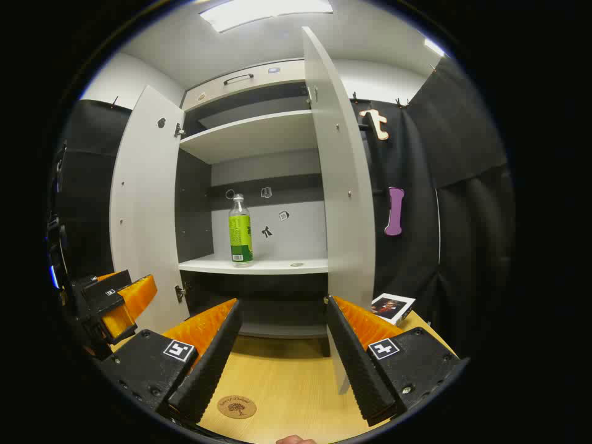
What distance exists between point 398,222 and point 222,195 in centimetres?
89.4

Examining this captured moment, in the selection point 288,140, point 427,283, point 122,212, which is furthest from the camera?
point 427,283

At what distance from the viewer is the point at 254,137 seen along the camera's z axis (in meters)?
0.59

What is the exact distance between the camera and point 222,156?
0.73 meters

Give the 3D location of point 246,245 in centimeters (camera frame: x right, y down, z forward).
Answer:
(-14.1, 7.6, 54.9)

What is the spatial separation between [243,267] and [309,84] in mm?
611

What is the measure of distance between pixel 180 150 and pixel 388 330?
0.76 metres

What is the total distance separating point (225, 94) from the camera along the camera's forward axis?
48.3 centimetres

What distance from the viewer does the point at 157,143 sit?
0.45 m

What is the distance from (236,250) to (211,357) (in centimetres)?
49.1

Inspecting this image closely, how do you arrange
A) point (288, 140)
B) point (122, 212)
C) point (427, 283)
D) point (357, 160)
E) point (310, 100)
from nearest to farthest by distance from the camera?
1. point (357, 160)
2. point (122, 212)
3. point (310, 100)
4. point (288, 140)
5. point (427, 283)

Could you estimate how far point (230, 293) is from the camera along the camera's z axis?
795 millimetres

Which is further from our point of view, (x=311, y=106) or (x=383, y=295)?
(x=383, y=295)

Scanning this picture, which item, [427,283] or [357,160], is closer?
[357,160]

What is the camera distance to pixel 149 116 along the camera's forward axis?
38.0 centimetres

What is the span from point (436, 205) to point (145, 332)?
1.34 metres

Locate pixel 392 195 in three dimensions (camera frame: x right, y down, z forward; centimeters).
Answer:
(51.5, -16.2, 94.6)

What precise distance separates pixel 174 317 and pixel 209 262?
26.1 centimetres

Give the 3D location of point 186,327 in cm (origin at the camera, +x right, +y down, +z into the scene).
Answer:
(-6.5, 7.3, 8.9)

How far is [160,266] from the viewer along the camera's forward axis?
47.2 cm

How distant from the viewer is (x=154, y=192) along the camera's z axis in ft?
1.52

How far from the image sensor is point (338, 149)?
0.26 m

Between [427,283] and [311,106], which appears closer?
[311,106]
